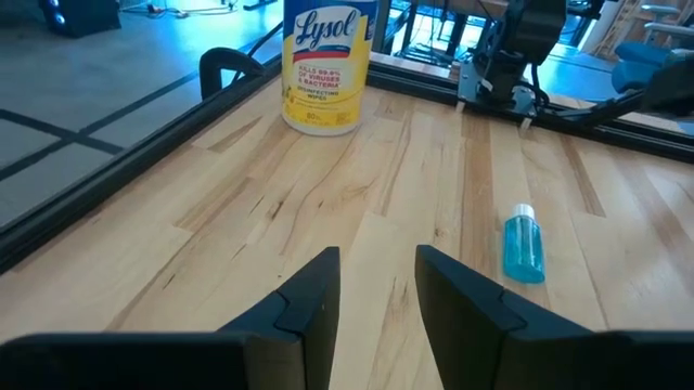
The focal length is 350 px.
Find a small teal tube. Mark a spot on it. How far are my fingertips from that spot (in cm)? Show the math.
Where the fingertips would meet: pixel (381, 259), depth ≈ 11.0 cm
Small teal tube: pixel (524, 254), depth ≈ 31.1 cm
Ahead = object depth - fingertip depth = 31.1 - 11.0 = 20.1 cm
Right of the fingertips ≈ 14.6 cm
Down from the fingertips ≈ 3.1 cm
Distance = √(ahead² + right² + down²) = √(20.1² + 14.6² + 3.1²) = 25.0 cm
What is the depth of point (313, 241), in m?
0.317
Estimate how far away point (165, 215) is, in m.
0.317
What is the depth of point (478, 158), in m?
0.466
